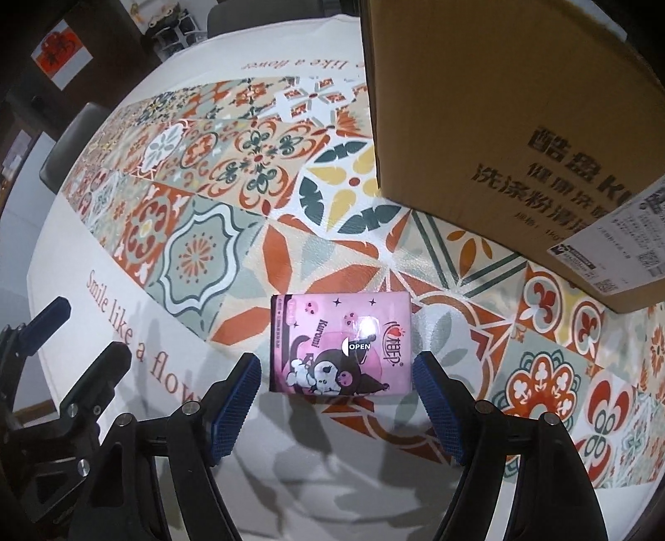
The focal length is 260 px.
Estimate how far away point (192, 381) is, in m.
0.156
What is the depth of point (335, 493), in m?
0.123
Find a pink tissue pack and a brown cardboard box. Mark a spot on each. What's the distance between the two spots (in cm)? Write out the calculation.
Pink tissue pack: at (340, 341), depth ~ 11.9 cm
Brown cardboard box: at (511, 124), depth ~ 6.4 cm
Gap across the image ~ 10.7 cm
Depth gap = 11.9 - 6.4 = 5.5 cm
Distance = sqrt(gap across the image**2 + depth gap**2) = sqrt(10.7**2 + 5.5**2) = 12.0 cm
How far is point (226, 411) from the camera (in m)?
0.075
